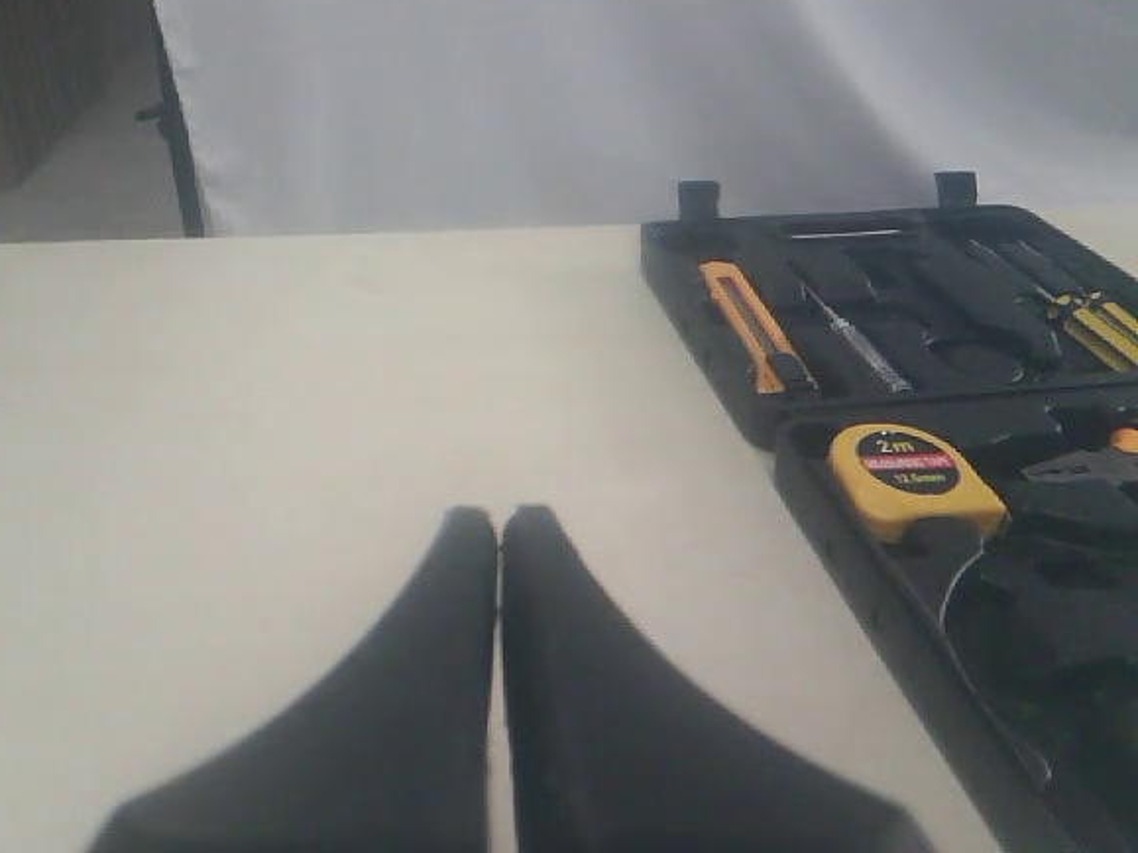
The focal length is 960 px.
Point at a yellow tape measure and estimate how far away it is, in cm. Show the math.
Location: (899, 474)
Edge pixels: (843, 485), (980, 479)
Span in pixels = √((980 - 843)² + (485 - 479)²) = 137 px
True span ≈ 5.2 cm
Distance from the camera = focal length · true span / span in pixels = 960 · 5.2 / 137 = 36.4 cm
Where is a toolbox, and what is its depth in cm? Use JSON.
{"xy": [930, 362], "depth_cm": 47.3}
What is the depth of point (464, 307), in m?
0.584
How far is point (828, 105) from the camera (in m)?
0.723
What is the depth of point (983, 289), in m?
0.539
